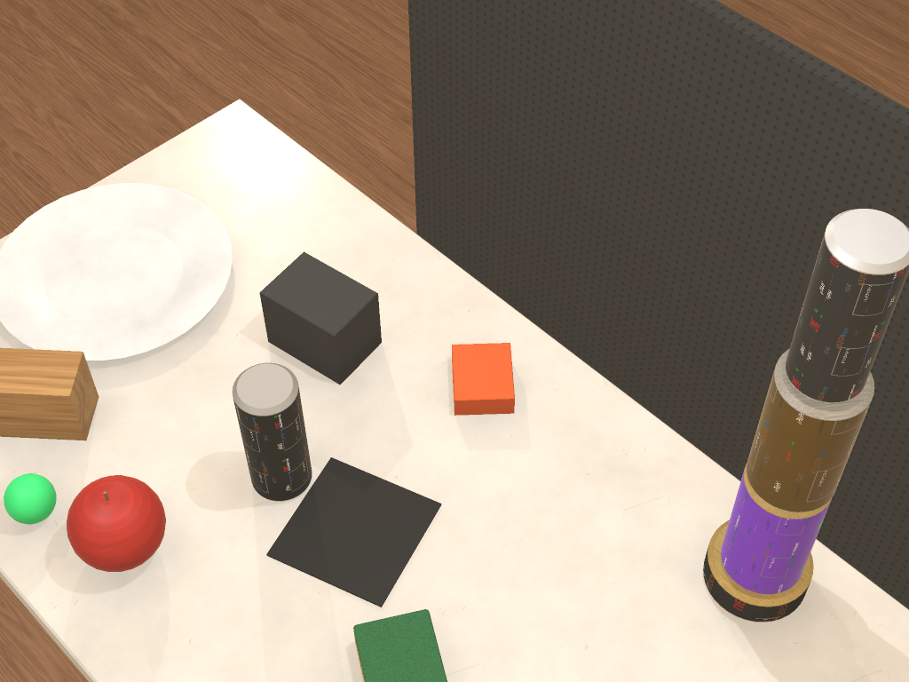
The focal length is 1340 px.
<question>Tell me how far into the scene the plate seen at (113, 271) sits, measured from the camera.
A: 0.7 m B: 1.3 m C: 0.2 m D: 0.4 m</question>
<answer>B</answer>
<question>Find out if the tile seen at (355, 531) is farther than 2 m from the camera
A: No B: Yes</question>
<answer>A</answer>
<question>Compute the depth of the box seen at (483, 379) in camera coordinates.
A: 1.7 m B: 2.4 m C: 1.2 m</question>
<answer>C</answer>
